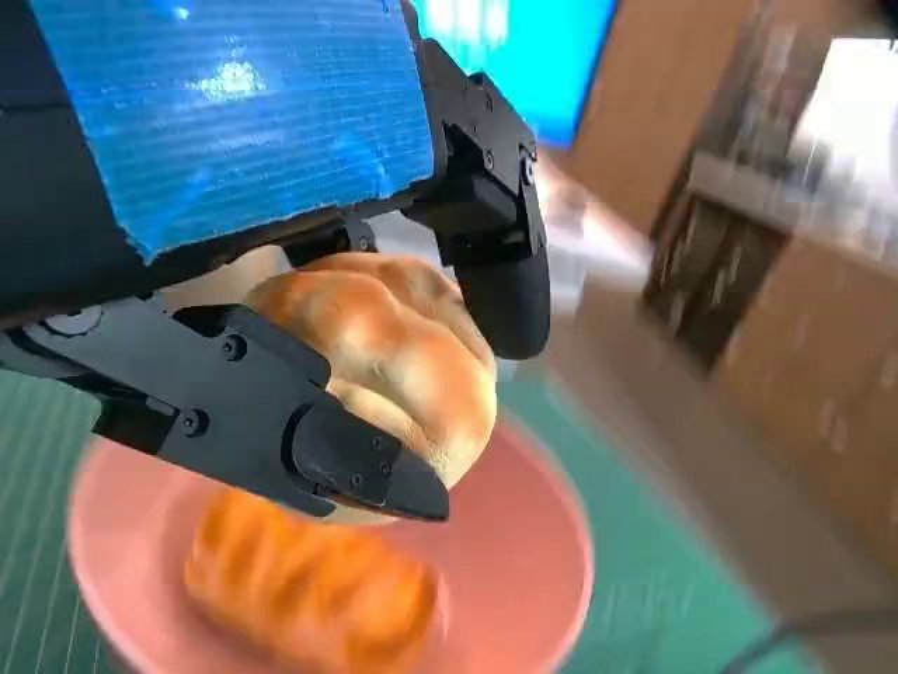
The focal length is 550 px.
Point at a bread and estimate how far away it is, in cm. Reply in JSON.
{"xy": [334, 603], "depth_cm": 20.0}
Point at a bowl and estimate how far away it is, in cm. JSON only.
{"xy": [512, 548], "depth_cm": 24.1}
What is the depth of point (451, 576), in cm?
24.5
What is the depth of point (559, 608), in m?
0.19
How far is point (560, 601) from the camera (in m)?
0.19
